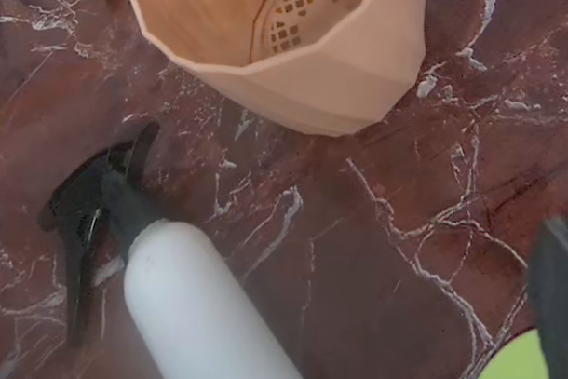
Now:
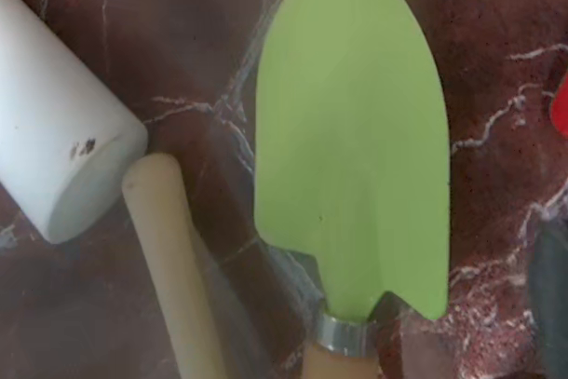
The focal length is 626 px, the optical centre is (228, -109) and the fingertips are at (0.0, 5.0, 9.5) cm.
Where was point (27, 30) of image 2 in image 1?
[247, 305]
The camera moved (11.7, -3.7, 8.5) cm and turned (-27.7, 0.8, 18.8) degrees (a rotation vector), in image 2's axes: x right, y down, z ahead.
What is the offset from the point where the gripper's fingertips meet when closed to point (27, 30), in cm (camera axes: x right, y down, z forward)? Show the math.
In image 1: (247, 305)
Lens distortion: small
Corrected for the turn = (247, 305) rotated by (27.7, -0.8, -18.8) degrees = (302, -63)
Disparity in x = 302 − 27 = 275 px
Pixels from centre = 302 − 228 = 74 px
Depth = (focal length × move right − pixels from centre × move ahead) / disparity = (626 × 11.7 − 74 × 8.5) / 275 = (7324.2 − 629) / 275 = 6695.2 / 275 = 24.3 cm
Right of the camera ≈ -7.8 cm
Down from the camera ≈ 5.0 cm
Offset = (right, down, depth) − fingertips = (-7.8, 5.0, 24.3) − (0.0, 5.0, 9.5) = (-7.8, 0.0, 14.8) cm
If I closed now, would that point be between the fingertips? no
